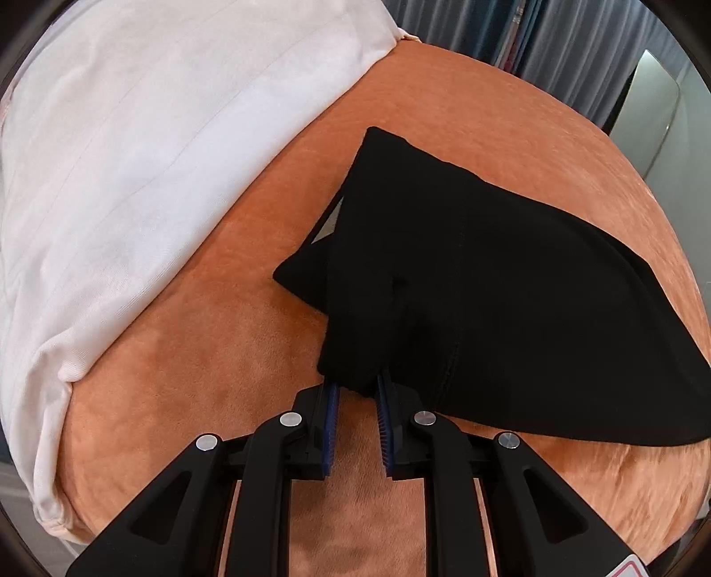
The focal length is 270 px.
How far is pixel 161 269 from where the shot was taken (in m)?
0.144

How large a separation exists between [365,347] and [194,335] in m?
0.097

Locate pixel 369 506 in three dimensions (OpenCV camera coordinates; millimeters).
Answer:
(6, 99, 104)

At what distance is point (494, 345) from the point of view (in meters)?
0.131

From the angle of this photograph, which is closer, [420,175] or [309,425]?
[309,425]

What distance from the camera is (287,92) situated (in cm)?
26.7

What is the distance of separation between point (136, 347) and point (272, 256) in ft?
0.355

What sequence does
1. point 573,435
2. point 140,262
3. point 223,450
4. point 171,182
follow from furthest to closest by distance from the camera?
point 171,182, point 140,262, point 573,435, point 223,450

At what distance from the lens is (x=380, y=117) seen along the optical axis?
11.44 inches

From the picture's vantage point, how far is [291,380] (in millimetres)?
131

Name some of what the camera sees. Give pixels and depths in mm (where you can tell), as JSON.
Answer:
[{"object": "black pants", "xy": [511, 284], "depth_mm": 147}, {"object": "orange bed cover", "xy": [213, 355], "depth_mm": 132}, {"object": "white duvet", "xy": [133, 156]}]

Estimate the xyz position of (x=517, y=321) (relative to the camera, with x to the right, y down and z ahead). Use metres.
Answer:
(0.091, 0.012, 0.137)

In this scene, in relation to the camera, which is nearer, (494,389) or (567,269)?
(494,389)

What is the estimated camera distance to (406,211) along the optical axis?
0.146 metres

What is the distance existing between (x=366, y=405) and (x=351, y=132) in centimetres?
26.7

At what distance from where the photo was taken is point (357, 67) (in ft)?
1.250

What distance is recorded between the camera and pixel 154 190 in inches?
6.60

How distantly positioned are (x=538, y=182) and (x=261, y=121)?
33.3 centimetres
